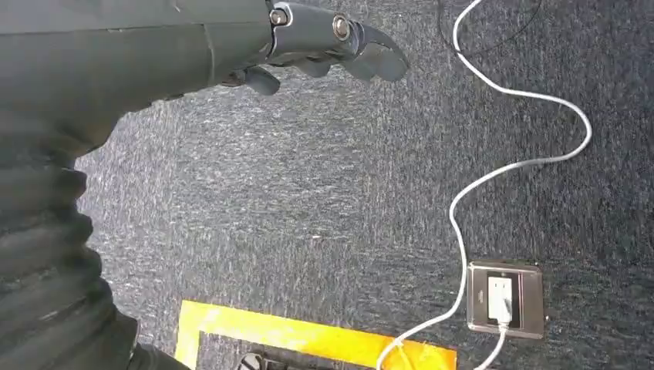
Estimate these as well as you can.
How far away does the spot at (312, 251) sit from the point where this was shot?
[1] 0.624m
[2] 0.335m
1

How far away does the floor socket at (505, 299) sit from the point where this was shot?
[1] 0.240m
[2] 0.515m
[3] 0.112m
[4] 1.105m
2

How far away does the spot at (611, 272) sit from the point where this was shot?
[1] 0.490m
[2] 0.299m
1

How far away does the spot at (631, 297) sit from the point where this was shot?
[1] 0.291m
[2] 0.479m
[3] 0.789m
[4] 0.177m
2

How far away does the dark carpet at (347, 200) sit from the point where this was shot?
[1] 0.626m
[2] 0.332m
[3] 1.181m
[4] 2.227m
1

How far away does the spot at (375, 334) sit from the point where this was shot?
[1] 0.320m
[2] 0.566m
2

